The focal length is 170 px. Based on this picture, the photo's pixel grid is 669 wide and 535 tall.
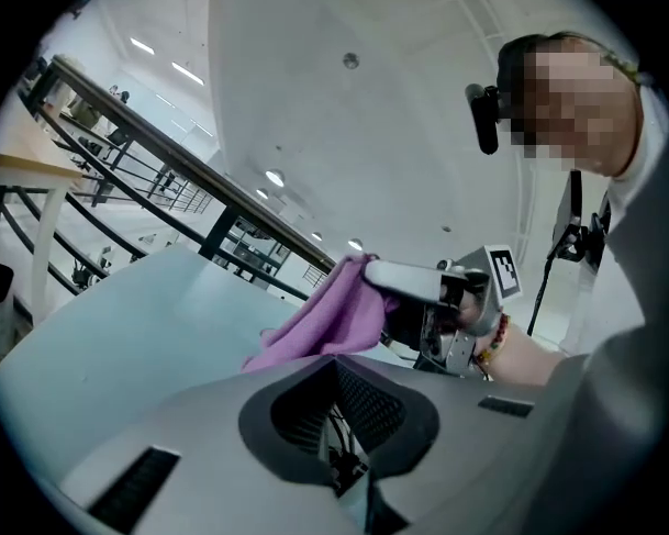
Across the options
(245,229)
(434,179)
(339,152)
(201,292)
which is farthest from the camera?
(245,229)

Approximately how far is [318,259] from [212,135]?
5.321 meters

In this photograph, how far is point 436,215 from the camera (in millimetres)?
3193

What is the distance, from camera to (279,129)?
3.028 metres

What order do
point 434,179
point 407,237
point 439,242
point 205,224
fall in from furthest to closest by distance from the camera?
1. point 205,224
2. point 407,237
3. point 439,242
4. point 434,179

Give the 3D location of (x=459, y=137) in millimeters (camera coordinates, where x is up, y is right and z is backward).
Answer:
(1912, 1826, -1701)

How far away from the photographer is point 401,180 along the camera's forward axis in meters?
2.976

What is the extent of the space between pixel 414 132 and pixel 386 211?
206.1 cm

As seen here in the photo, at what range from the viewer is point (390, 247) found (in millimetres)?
5128

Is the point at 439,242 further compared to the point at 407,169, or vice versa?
the point at 439,242

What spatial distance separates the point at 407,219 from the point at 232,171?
20.150 ft

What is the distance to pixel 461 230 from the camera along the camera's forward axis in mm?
3089

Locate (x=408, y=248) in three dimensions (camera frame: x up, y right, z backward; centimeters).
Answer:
(56.0, 219.6, -469.0)

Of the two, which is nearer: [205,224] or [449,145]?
[449,145]

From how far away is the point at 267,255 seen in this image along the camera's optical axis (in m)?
7.443

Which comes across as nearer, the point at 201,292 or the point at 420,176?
the point at 201,292

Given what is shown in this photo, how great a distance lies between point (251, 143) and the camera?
3625 mm

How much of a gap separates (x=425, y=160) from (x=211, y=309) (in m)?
3.364

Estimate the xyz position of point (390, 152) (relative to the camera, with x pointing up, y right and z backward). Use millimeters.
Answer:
(2111, 1013, -2582)

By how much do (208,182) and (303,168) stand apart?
4222mm

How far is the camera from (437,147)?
203.9 centimetres

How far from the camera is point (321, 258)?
81.4 cm

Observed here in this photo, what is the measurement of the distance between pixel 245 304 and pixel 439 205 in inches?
147.97
